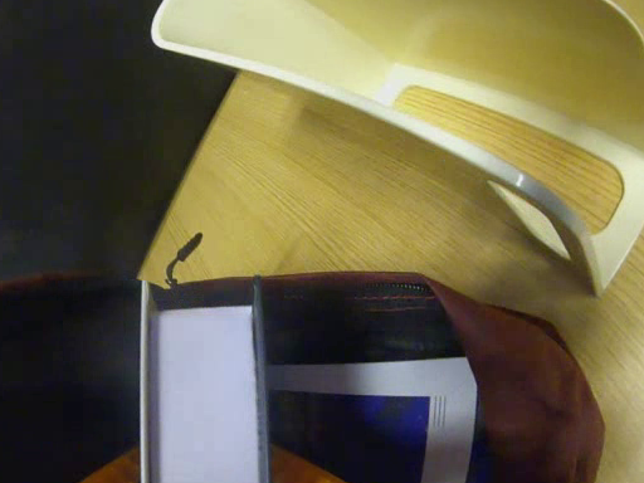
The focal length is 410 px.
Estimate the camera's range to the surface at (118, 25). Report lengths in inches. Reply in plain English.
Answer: The camera is separated from the surface at (118, 25) by 12.2 inches.
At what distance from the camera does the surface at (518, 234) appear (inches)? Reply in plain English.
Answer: The surface at (518, 234) appears at a camera distance of 8.3 inches.
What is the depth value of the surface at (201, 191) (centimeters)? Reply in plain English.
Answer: Along the camera's viewing axis, the surface at (201, 191) is 45.5 centimeters out.
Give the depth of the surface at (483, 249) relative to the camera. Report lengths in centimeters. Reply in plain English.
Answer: The z-distance from the camera to the surface at (483, 249) is 22.6 centimeters.
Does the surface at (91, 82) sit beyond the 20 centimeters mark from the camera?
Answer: yes
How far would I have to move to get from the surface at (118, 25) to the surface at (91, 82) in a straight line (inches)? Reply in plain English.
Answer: The straight-line distance between the surface at (118, 25) and the surface at (91, 82) is 2.9 inches.
